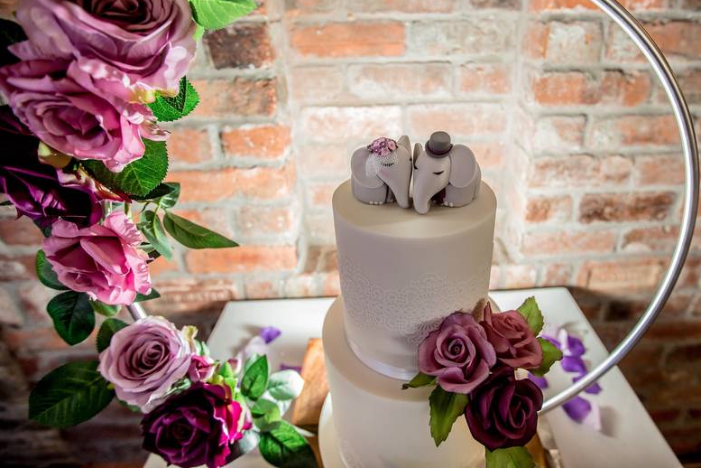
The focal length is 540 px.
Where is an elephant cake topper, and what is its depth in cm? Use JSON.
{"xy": [419, 169], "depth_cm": 51.8}
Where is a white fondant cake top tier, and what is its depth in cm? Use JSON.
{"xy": [409, 272], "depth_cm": 50.8}
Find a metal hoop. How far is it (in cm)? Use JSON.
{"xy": [602, 4], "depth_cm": 50.5}
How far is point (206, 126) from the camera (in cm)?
79.8
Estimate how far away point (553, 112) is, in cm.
83.2
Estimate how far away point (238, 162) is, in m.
0.827
